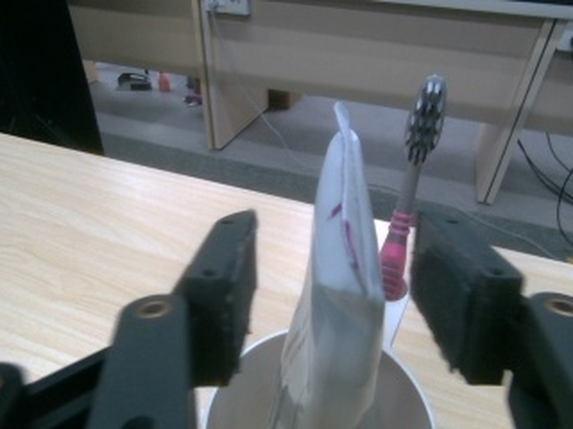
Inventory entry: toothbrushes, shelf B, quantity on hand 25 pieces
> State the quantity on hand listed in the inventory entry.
The quantity on hand is 25 pieces.
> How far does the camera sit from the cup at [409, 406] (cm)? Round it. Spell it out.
fourteen centimetres
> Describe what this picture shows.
Two dark gripper fingers are on either side of a whitish tube-like item standing in a round white container on a light wooden table, with a pink and grey toothbrush behind it and desks in the background.
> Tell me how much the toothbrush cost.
Can't tell from the photo.
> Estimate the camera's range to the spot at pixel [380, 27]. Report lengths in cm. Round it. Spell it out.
one hundred thirty centimetres
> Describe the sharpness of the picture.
Somewhat soft and blurry.
